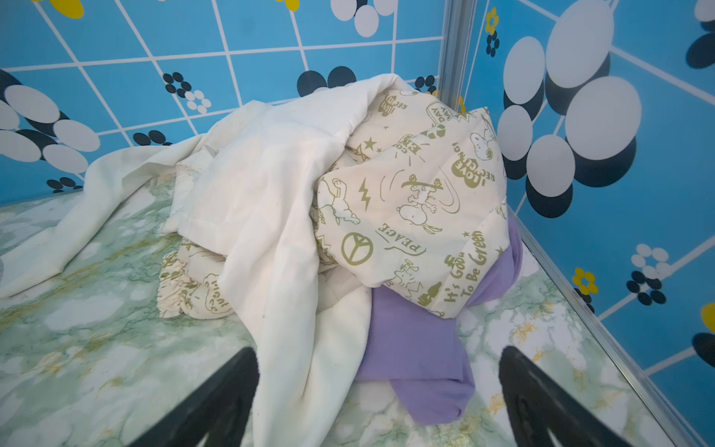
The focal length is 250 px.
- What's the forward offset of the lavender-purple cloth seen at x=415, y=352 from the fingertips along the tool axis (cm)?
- roughly 8.0cm
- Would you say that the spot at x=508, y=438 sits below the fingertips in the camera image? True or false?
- true
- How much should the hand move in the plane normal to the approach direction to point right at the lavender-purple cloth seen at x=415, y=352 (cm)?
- 3.6cm right / 10.7cm down
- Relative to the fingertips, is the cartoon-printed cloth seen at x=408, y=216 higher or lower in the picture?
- higher
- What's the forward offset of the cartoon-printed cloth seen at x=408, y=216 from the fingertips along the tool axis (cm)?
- roughly 16.9cm
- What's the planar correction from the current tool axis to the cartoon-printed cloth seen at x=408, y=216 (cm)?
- 3.7cm right / 2.9cm down
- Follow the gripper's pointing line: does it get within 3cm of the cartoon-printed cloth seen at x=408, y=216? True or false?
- false
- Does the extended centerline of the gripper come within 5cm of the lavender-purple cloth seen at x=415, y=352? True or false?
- false
